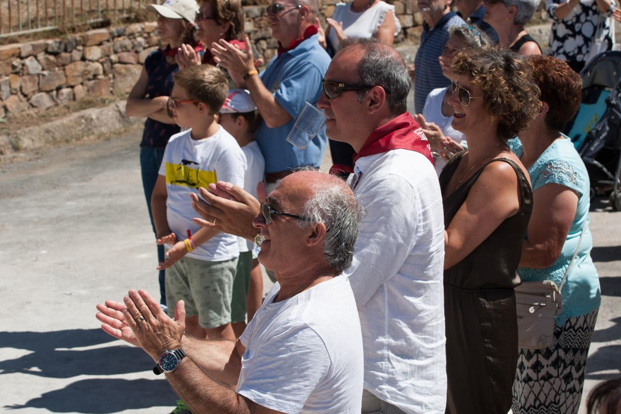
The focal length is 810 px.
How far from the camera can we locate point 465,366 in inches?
121

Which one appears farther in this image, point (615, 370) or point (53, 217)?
point (53, 217)

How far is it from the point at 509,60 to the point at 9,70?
30.0 ft

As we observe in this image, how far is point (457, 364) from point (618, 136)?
5.09 meters

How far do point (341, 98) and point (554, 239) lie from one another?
1.15 m

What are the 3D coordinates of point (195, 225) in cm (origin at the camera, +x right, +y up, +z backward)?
(-60, -10, -428)

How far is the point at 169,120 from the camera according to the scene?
5.27 meters

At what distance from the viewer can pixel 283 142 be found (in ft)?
15.1

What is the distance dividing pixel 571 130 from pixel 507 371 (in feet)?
16.4

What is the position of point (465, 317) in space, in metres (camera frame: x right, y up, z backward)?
(0.58, -0.42, -3.05)

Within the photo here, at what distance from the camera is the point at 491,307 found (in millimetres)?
3027

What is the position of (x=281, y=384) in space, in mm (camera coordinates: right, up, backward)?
(-72, -447, -2049)

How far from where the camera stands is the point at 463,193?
9.89 ft

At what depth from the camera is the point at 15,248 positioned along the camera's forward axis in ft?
22.3

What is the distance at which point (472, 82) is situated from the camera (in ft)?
10.1

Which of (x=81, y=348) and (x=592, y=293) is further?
(x=81, y=348)

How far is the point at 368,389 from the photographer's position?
2445 millimetres

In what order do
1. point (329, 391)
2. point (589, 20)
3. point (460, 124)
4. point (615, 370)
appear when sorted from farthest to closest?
point (589, 20)
point (615, 370)
point (460, 124)
point (329, 391)

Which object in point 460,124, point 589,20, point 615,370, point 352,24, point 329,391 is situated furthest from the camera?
point 589,20

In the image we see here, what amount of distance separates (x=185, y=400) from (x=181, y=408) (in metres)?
2.14

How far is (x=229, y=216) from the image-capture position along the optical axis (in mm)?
2781

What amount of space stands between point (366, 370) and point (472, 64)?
1307 millimetres

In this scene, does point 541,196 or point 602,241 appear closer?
point 541,196
